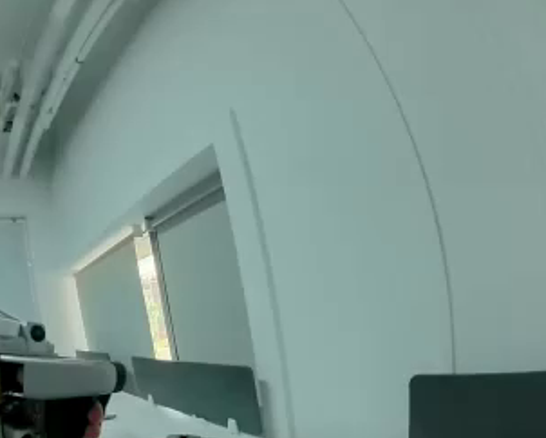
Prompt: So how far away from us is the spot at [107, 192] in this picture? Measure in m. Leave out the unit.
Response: 1.446

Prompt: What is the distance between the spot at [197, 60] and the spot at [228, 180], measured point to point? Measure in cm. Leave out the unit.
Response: 58.7

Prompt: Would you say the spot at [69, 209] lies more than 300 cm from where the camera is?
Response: no

